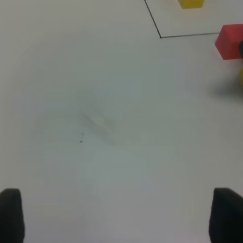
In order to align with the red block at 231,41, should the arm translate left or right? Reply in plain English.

The red block at 231,41 is positioned to the gripper's right.

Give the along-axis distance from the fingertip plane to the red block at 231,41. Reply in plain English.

Only counting the approach direction, the red block at 231,41 is forward of the fingertip plane by 386 mm.

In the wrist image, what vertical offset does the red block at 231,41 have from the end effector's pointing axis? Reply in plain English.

Relative to where the jaws point in the wrist view, the red block at 231,41 is 5 mm up.

